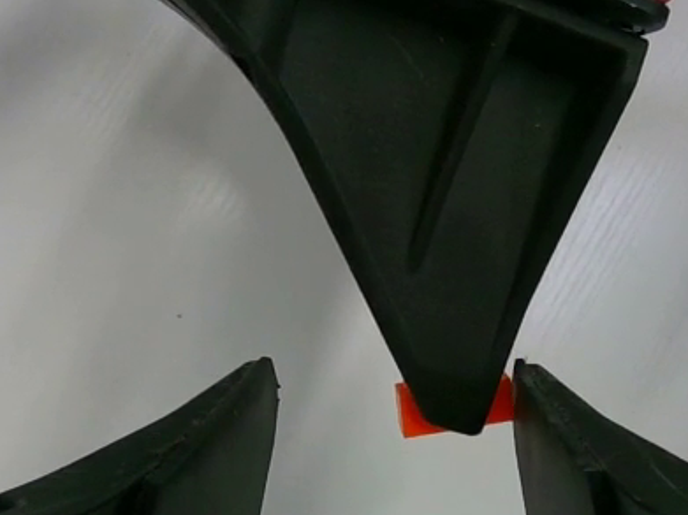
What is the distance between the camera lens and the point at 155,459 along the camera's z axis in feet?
0.31

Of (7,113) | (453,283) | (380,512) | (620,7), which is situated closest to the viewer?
(620,7)

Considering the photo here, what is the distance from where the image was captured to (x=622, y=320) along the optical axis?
318 mm

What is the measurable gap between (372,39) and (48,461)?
0.780 ft

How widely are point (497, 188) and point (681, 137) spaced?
238mm

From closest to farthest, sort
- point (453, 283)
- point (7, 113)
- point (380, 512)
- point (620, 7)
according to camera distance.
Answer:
1. point (620, 7)
2. point (453, 283)
3. point (7, 113)
4. point (380, 512)

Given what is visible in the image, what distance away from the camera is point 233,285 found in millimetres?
292

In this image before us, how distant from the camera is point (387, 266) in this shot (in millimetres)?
129

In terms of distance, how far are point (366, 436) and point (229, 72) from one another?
164 mm

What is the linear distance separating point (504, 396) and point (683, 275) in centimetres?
22.4

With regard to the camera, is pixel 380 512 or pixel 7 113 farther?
pixel 380 512

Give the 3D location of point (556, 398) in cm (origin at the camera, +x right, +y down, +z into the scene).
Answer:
(3.6, 2.4, 11.3)

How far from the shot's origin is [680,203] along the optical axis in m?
0.32

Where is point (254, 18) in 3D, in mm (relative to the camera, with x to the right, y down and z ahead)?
(-14, -37, 112)

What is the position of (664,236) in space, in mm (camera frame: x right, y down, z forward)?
(155, -10, 319)

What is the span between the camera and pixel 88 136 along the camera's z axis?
28.3cm

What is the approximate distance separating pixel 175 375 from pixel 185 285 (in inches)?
1.47

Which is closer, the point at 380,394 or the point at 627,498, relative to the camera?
the point at 627,498

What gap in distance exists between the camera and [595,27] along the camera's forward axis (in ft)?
0.36

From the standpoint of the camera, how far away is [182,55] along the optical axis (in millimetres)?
286

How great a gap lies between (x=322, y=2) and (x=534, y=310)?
0.22m

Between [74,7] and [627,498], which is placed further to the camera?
[74,7]

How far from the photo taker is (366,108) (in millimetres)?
122
